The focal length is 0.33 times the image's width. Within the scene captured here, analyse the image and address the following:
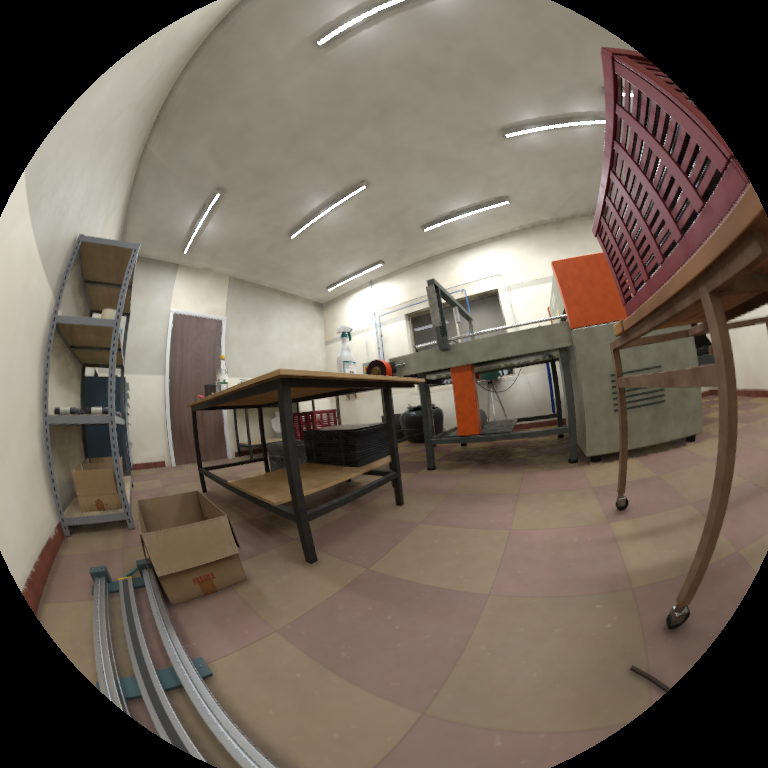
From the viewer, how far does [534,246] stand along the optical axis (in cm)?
275.1

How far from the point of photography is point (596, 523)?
567mm

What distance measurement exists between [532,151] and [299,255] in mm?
3283

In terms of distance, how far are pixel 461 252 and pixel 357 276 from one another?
5.731ft

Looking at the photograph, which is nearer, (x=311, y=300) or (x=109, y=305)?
(x=109, y=305)

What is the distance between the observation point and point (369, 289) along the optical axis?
434.6cm

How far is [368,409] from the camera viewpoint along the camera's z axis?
14.141 feet

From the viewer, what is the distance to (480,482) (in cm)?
134.5

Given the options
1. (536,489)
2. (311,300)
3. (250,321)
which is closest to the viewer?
(536,489)

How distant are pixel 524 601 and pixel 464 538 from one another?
0.396m

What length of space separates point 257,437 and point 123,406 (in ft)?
7.308

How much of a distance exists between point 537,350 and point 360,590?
1.549 m

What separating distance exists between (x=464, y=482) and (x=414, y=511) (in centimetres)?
46.1

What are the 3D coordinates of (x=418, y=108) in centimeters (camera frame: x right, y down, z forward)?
(27.9, -223.1, 114.4)

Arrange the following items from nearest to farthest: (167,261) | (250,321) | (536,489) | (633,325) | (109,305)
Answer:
(633,325), (536,489), (109,305), (167,261), (250,321)

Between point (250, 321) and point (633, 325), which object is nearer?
point (633, 325)

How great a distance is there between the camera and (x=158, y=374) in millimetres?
2286

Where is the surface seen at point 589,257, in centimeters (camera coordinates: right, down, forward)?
(131.4, -80.9, 108.9)

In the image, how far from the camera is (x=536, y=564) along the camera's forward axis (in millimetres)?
502

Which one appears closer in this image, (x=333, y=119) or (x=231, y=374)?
(x=333, y=119)

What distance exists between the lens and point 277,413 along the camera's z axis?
11.979 ft

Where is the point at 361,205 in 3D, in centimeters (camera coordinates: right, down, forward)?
(-25.9, -205.5, 239.5)

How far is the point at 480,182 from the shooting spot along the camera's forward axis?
6.655ft
